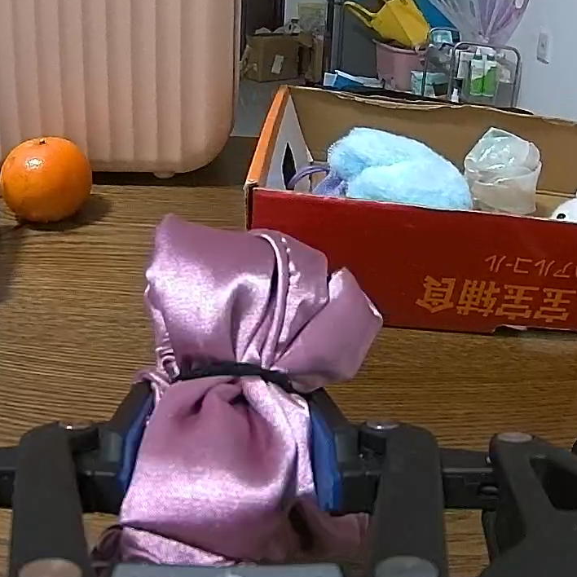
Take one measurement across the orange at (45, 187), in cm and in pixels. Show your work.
Physical size ≈ 5.7 cm
Endpoints: (45, 137), (45, 222)
Size in the image = 222 - 137 = 85 px
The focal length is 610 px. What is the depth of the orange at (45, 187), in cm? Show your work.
Distance from the camera = focal length * physical size / size in the image = 610 * 5.7 / 85 = 40.9 cm
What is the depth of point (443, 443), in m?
0.232
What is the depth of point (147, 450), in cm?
10.8
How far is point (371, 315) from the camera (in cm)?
16.0
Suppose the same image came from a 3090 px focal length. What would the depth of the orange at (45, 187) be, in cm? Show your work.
Distance from the camera = focal length * physical size / size in the image = 3090 * 5.7 / 85 = 207.2 cm
